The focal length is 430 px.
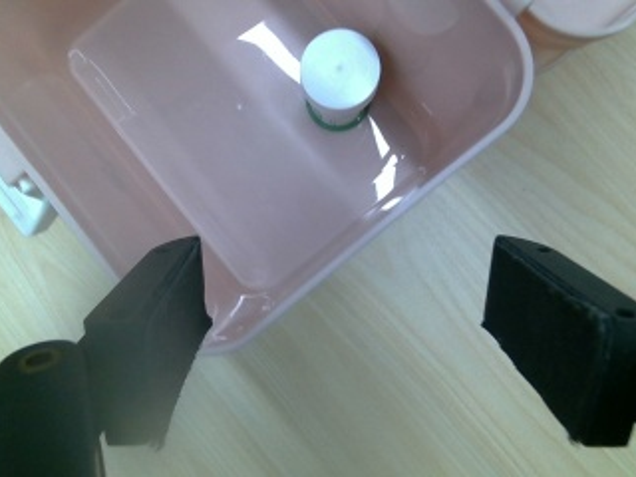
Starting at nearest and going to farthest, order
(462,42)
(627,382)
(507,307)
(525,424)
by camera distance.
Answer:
(627,382) → (507,307) → (462,42) → (525,424)

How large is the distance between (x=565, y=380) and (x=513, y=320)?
0.69 inches

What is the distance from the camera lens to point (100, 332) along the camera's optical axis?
6.7cm

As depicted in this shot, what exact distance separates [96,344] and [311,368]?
8.36 inches

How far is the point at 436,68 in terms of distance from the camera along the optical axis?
208mm

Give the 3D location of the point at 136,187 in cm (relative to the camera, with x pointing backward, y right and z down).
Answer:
(-24.3, -10.4, -2.9)

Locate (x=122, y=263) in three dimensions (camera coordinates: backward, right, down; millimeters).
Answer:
(-152, -70, 9)

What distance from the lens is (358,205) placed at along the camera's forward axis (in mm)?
268

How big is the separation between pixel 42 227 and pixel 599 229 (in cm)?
29.8

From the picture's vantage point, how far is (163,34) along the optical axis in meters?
0.271

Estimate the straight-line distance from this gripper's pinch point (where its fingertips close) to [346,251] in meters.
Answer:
0.031

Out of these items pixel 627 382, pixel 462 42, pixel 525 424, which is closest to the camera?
pixel 627 382

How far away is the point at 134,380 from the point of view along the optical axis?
0.226 feet

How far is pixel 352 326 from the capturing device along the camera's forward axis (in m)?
0.267

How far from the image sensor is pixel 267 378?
268mm

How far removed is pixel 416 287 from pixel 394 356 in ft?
0.147

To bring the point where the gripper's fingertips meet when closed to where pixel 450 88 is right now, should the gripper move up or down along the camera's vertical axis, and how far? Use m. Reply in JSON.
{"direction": "up", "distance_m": 0.080}

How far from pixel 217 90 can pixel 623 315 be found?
0.829ft

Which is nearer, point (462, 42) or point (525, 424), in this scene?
point (462, 42)

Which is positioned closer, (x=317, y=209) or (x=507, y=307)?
(x=507, y=307)

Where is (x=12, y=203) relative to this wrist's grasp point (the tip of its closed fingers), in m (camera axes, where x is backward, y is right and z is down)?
(-0.056, -0.128, -0.022)

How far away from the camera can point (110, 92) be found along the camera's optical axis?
27.0 centimetres

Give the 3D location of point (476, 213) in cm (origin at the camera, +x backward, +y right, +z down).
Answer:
(-26.7, 9.7, -1.5)

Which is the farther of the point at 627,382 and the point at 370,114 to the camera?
the point at 370,114

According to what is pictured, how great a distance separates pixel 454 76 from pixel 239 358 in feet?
0.652

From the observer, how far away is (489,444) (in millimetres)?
266

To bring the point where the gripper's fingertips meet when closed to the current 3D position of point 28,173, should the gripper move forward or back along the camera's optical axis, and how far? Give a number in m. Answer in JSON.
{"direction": "forward", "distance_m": 0.031}
